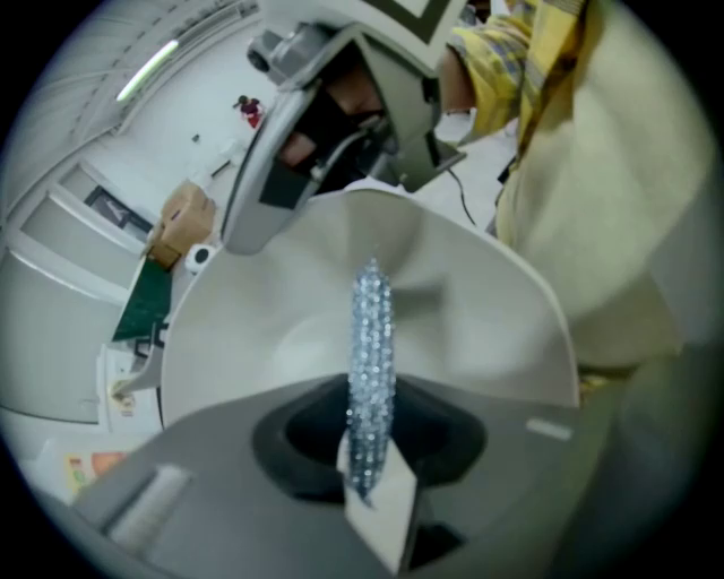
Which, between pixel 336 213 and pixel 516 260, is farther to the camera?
pixel 336 213

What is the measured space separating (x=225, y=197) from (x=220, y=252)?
3.119 m

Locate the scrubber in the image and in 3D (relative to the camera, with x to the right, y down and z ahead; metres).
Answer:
(370,338), at (0.004, 0.027, 0.092)

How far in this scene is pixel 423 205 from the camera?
0.089m

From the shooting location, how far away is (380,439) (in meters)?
0.074

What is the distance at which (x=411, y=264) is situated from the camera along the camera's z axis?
12.3 cm

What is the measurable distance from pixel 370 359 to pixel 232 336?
0.162 meters

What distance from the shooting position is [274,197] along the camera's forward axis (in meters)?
0.070

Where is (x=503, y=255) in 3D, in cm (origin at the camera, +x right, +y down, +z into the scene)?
(6.8, -1.7, 6.7)

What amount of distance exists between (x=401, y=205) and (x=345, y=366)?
14.7 cm

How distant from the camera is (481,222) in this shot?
1.089 metres

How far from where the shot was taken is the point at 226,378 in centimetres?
14.3

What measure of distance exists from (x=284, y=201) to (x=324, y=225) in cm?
5.4

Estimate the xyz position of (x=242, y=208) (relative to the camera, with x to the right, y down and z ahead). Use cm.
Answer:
(-6.0, -4.1, 6.9)

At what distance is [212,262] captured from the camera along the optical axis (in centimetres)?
12.0

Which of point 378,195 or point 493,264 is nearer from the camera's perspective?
point 493,264

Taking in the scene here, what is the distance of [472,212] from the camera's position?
1.130m

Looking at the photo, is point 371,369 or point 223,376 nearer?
point 371,369
